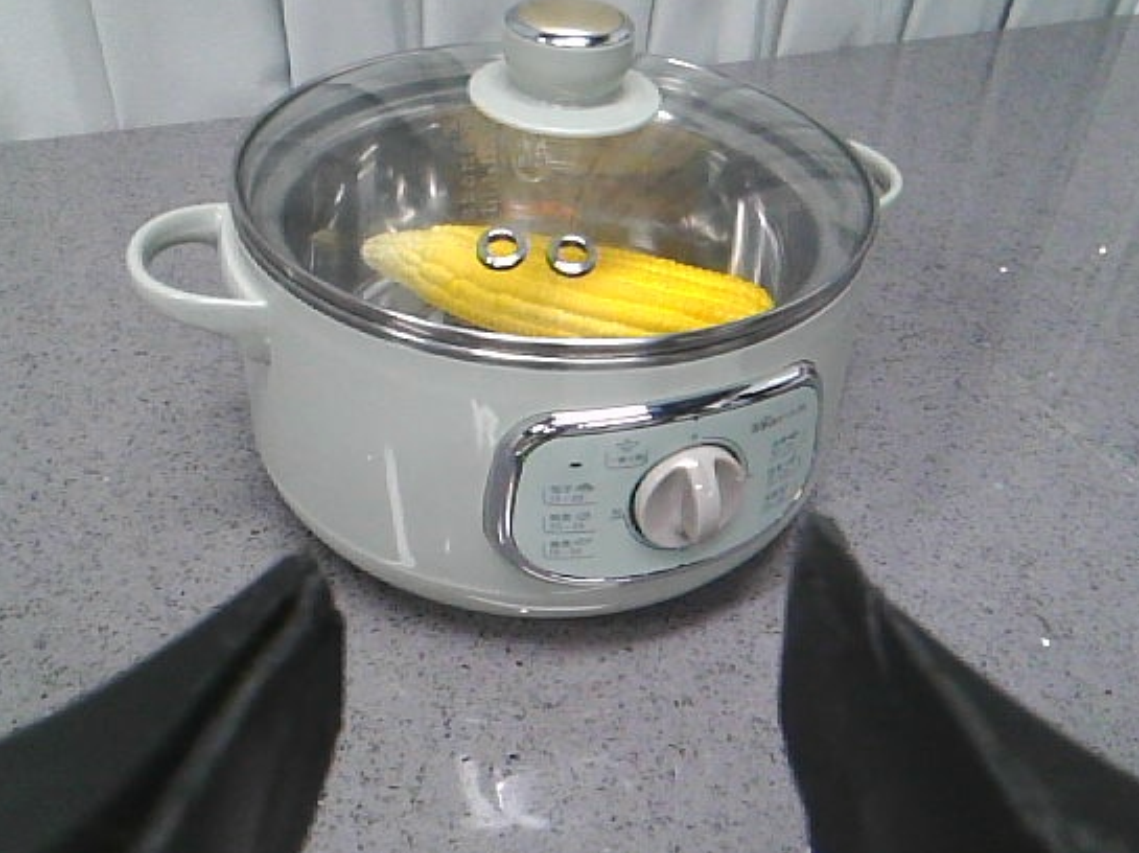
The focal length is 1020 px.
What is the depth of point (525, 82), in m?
0.35
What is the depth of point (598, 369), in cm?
30.1
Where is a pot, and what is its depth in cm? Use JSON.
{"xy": [490, 469], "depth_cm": 32.1}
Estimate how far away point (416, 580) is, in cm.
36.1
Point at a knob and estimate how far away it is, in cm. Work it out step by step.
Pixel: (690, 496)
Edges: (636, 524), (745, 469)
Apparent size = √((745 - 636)² + (524 - 469)²) = 122 px
Actual size ≈ 4.0 cm
Depth = focal length · actual size / apparent size = 1020 · 4.0 / 122 = 33.4 cm
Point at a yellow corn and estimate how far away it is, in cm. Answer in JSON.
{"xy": [638, 293], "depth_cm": 40.8}
